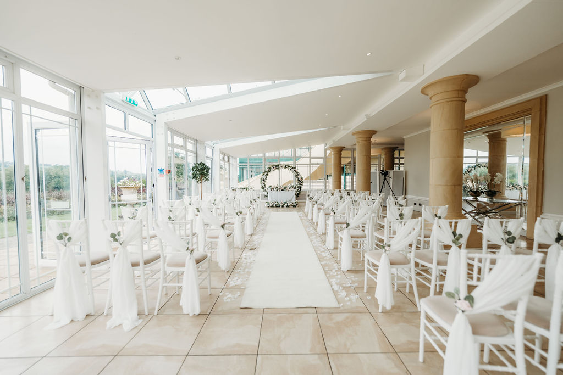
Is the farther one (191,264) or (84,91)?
(84,91)

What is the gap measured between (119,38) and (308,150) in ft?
50.4

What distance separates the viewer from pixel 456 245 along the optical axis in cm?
246

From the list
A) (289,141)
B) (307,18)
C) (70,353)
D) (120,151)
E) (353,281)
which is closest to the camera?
(70,353)

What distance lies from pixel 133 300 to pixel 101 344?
1.38 feet

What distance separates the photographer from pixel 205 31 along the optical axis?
2.93 meters

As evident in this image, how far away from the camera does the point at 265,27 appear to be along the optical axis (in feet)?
9.50

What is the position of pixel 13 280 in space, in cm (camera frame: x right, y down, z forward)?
(-346, 120, 315)

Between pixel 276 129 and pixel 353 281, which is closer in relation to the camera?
pixel 353 281

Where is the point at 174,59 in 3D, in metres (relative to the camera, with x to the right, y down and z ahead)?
(-1.58, -1.89, 3.60)

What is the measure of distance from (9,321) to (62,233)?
111 centimetres

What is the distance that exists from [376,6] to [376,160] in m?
15.9

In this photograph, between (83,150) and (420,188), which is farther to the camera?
(420,188)

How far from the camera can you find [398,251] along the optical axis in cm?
300

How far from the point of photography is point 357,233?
4.18 meters

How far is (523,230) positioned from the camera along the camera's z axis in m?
5.94

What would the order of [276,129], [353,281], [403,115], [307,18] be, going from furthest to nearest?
[276,129]
[403,115]
[353,281]
[307,18]

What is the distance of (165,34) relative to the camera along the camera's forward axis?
2.94m

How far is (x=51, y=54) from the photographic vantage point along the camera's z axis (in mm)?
3193

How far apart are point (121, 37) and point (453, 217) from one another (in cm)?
574

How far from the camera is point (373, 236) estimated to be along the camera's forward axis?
428 cm

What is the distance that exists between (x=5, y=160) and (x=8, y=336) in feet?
6.74

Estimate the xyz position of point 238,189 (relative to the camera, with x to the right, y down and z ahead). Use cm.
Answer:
(-226, 12, 1297)
